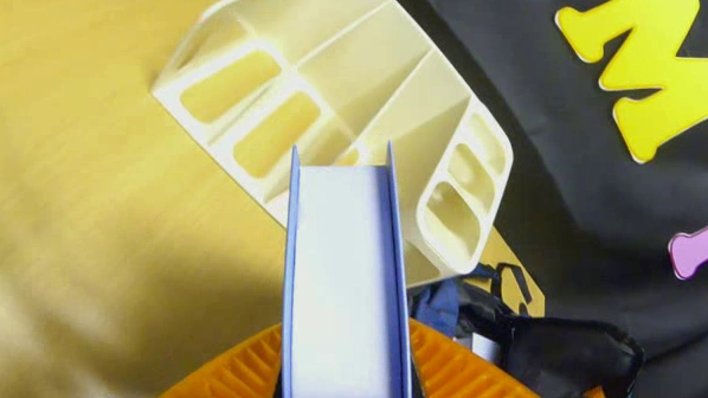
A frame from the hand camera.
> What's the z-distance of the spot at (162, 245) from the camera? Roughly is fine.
That's 28 centimeters.
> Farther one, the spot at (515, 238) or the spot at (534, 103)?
It's the spot at (515, 238).
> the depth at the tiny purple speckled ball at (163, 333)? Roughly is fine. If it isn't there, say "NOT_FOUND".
NOT_FOUND
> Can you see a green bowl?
No
